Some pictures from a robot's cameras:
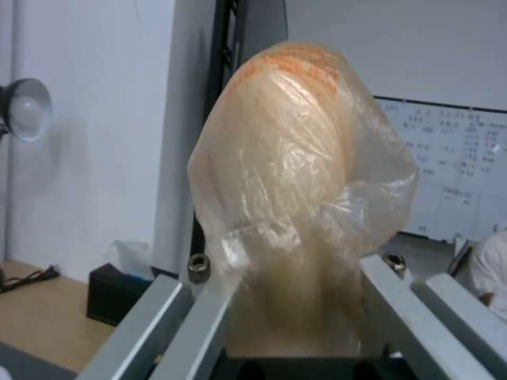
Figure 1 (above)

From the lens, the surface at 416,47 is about 241 cm away.
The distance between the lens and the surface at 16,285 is 74 cm.
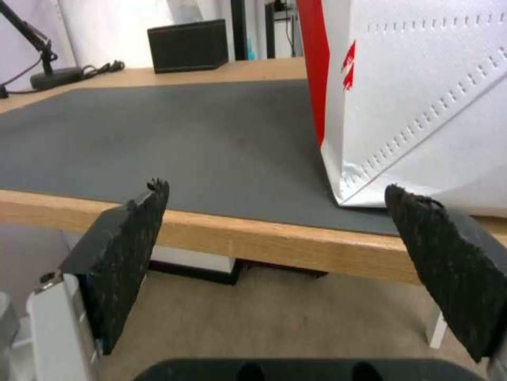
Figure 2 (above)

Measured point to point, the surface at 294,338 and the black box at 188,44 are 85 cm apart.
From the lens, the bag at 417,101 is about 18 cm away.
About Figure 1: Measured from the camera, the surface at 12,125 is 61 cm away.
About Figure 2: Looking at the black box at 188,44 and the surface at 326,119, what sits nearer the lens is the surface at 326,119.
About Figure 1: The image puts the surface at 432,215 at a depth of 247 cm.
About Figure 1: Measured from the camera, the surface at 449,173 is 242 cm away.
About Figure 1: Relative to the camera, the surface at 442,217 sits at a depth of 246 cm.
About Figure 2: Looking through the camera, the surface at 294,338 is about 98 cm away.
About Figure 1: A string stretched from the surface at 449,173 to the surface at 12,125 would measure 304 cm.
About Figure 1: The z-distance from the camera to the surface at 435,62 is 238 cm.
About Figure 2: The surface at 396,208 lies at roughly 11 cm from the camera.
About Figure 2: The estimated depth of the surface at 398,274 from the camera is 20 cm.
